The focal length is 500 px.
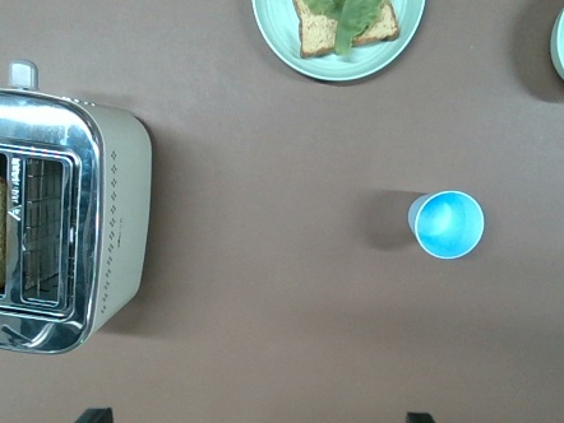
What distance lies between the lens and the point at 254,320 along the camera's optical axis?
25.86 inches

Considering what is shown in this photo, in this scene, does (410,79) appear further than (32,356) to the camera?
No

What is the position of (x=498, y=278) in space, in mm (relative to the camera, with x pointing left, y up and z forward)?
(-285, -88, 640)

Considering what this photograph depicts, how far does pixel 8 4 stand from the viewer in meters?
0.619

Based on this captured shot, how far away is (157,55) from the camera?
62.1 cm

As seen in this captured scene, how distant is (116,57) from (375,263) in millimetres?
413

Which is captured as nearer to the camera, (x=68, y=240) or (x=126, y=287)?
(x=68, y=240)

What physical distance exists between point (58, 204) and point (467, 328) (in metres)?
0.522

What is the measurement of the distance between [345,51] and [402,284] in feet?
0.983

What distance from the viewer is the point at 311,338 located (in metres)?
0.657

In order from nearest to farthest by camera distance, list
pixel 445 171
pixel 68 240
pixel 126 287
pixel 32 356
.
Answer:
1. pixel 68 240
2. pixel 126 287
3. pixel 445 171
4. pixel 32 356

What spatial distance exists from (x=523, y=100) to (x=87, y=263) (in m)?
0.537

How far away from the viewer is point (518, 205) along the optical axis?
62.8cm

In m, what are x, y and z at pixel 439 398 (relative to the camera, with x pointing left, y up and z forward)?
(-0.219, -0.259, 0.662)

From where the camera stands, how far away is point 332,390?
665mm

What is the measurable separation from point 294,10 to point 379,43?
10.8 cm

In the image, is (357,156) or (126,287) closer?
(126,287)

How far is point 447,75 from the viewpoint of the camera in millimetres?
613

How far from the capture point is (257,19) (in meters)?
0.585

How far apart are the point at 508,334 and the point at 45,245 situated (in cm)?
57.8

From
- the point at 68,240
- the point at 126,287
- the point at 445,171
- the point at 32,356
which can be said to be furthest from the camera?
the point at 32,356

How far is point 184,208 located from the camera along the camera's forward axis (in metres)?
0.642

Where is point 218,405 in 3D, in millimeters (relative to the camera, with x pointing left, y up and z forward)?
(88, -272, 673)
